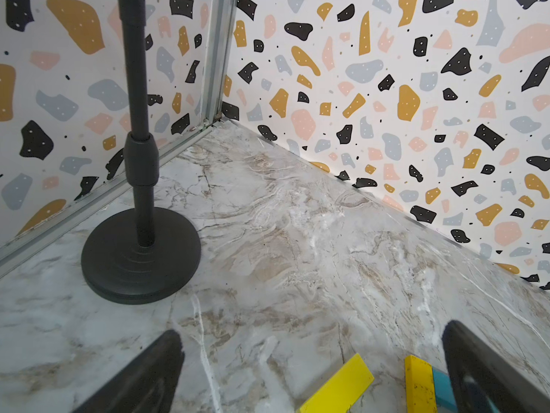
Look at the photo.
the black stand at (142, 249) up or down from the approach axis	down
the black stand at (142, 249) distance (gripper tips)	249 millimeters
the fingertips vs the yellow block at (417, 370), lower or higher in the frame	higher
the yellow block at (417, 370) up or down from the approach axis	down
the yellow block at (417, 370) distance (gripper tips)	290 millimeters
